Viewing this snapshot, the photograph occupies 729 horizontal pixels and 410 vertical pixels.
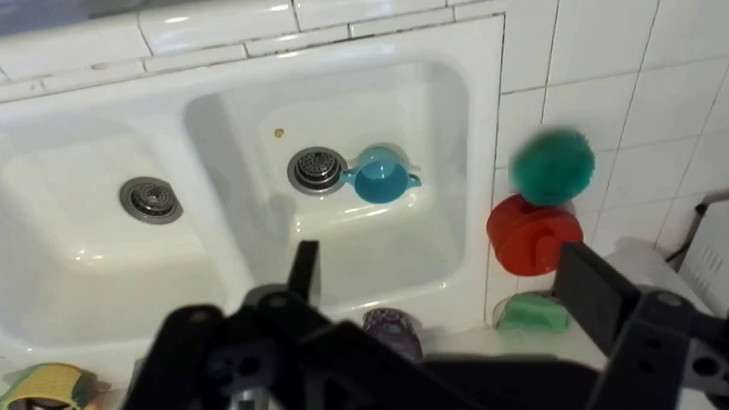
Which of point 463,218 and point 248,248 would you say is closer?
point 463,218

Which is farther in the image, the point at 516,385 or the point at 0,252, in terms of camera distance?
the point at 0,252

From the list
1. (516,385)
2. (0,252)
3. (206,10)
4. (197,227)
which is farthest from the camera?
(0,252)

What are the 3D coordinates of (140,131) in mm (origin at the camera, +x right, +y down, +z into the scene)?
(-276, -90, 541)

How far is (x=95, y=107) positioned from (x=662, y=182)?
0.766 m

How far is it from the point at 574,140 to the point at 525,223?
12.6 centimetres

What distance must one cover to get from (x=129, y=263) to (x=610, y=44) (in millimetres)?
896

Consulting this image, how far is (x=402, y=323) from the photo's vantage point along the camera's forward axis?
759 mm

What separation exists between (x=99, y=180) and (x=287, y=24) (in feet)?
1.728

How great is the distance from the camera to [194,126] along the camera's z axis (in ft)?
1.908

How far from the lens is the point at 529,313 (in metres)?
0.795

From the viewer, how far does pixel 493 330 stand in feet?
2.714

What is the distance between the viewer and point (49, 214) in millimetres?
812

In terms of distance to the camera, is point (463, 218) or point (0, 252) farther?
point (0, 252)

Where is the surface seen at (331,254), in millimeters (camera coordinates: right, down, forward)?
(-64, 95, 847)

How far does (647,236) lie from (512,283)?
227mm

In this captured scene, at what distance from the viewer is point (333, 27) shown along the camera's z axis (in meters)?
0.464

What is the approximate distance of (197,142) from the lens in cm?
59.0

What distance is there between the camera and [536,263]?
649 millimetres

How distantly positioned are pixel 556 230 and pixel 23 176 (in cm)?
86.6

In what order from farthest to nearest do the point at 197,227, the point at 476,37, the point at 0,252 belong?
the point at 0,252
the point at 197,227
the point at 476,37

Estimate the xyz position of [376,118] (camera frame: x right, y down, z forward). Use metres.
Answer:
(0.020, -0.146, 0.751)

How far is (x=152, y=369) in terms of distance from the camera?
0.089 m
